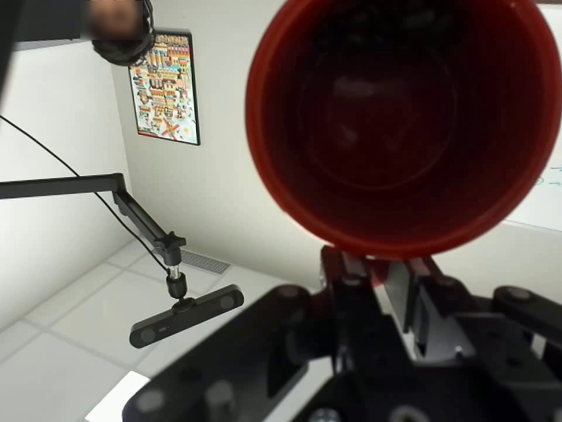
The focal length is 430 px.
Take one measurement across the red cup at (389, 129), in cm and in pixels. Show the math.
Real span: about 8.9 cm
Endpoints: (246, 129), (558, 129)
Apparent span = 558 - 246 = 312 px
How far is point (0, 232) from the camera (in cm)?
216.0
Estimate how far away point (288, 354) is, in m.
0.121
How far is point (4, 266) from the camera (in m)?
2.220
